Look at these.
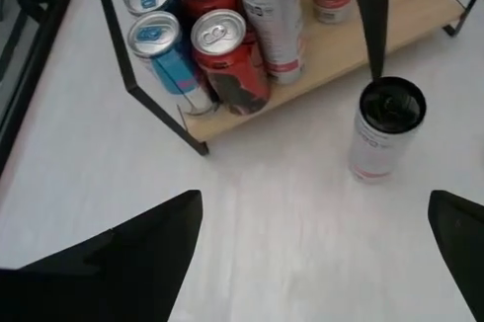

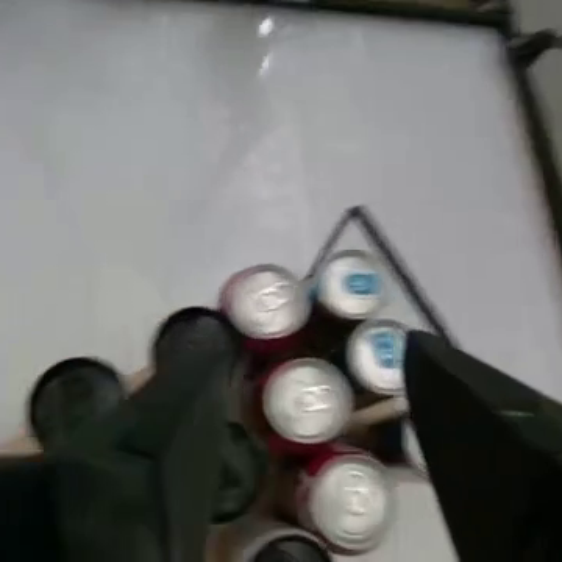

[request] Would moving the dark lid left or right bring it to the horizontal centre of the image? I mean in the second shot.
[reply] right
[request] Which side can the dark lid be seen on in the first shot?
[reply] right
